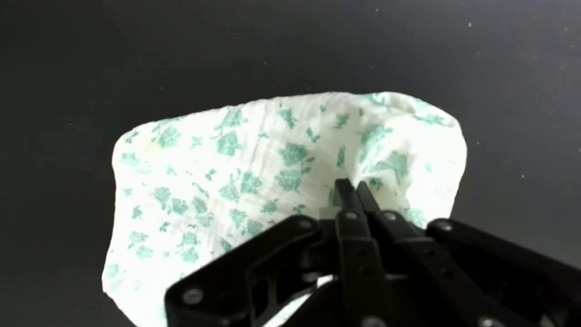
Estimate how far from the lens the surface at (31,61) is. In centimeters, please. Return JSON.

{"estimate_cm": 20.1}

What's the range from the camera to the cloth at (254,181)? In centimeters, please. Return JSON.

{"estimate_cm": 19.2}

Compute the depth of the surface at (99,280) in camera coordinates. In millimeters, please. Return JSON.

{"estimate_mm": 269}

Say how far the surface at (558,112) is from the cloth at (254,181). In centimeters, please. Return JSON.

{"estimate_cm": 18.1}

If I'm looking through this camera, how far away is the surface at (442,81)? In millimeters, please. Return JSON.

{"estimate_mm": 191}

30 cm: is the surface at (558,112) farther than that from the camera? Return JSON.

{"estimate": false}

